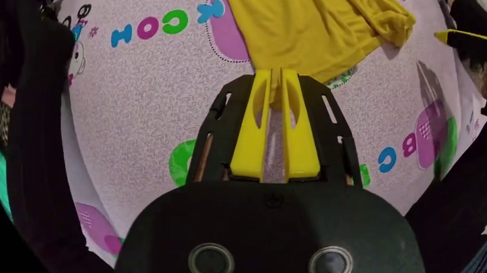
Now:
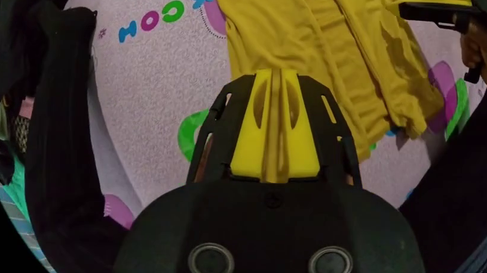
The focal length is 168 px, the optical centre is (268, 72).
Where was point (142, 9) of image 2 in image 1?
[140, 13]
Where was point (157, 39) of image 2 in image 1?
[154, 51]
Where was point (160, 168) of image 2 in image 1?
[147, 191]
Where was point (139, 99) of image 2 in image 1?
[128, 115]
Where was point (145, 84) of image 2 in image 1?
[136, 100]
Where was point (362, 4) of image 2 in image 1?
[373, 40]
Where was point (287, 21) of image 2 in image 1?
[299, 52]
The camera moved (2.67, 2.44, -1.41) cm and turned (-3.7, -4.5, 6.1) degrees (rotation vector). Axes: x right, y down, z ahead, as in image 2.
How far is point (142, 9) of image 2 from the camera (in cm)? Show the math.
Same point in image 1: (140, 13)
Lens distortion: too large to triangulate
Depth by eye ≈ 23.1 cm
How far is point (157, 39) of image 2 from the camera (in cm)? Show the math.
Same point in image 1: (154, 51)
Lens distortion: too large to triangulate
Depth by eye ≈ 22.3 cm
